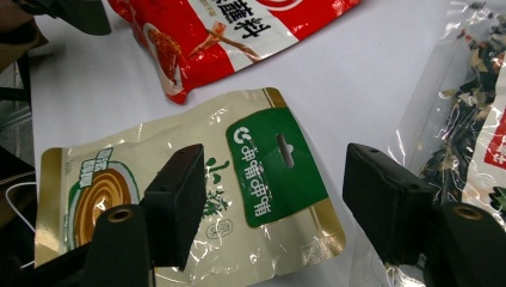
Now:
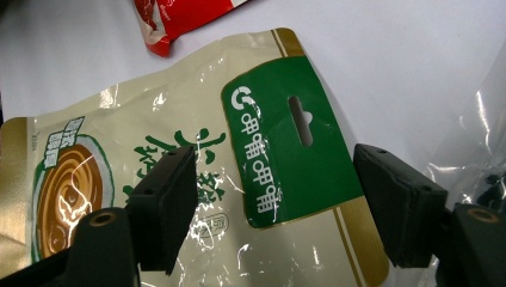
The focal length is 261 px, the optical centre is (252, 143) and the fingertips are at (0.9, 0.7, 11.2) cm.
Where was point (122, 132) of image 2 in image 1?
[147, 159]
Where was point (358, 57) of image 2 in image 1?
[324, 109]
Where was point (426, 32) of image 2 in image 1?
[368, 94]
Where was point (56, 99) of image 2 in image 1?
[85, 135]
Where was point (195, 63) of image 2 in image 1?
[205, 110]
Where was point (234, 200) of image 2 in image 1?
[236, 209]
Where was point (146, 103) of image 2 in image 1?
[165, 138]
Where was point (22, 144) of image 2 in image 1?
[57, 169]
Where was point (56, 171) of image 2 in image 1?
[91, 189]
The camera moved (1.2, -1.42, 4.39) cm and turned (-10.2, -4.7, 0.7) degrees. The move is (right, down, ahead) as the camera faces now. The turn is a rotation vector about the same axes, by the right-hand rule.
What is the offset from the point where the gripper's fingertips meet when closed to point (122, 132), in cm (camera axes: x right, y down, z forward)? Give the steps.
Match in image 1: (147, 159)
Lens distortion: small
Corrected for the turn = (147, 159) rotated by (10.2, 4.7, -0.7) degrees = (171, 114)
Parallax in x = 171 - 122 = 49 px
Pixels from centre = 171 - 252 = -81 px
Depth = (focal length * move right - pixels from centre * move ahead) / parallax = (261 * 1.2 - (-81) * 4.39) / 49 = (313.2 - (-355.59)) / 49 = 668.79 / 49 = 13.6 cm
Right of the camera = (x - centre x) * depth / focal length = (122 - 252) * 13.6 / 261 = -6.8 cm
Down from the camera = (y - centre y) * depth / focal length = (132 - 143) * 13.6 / 261 = -0.6 cm
From the fingertips = (right, down, depth) - fingertips = (-6.8, -0.6, 13.6) - (0.9, 0.7, 11.2) = (-7.7, -1.3, 2.4) cm
Between the fingers? no
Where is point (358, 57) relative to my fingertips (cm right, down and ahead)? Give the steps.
Match in image 1: (324, 109)
Lens distortion: small
Corrected for the turn = (324, 109) rotated by (10.2, 4.7, -0.7) degrees = (350, 57)
Parallax in x = 350 - 358 = -8 px, too small to triangulate
Depth by eye: about 12.8 cm
Right of the camera = (x - centre x) * depth / focal length = (358 - 252) * 12.8 / 261 = 5.2 cm
Down from the camera = (y - centre y) * depth / focal length = (57 - 143) * 12.8 / 261 = -4.2 cm
From the fingertips = (right, down, depth) - fingertips = (5.2, -4.2, 12.8) - (0.9, 0.7, 11.2) = (4.3, -4.9, 1.6) cm
Between the fingers? no
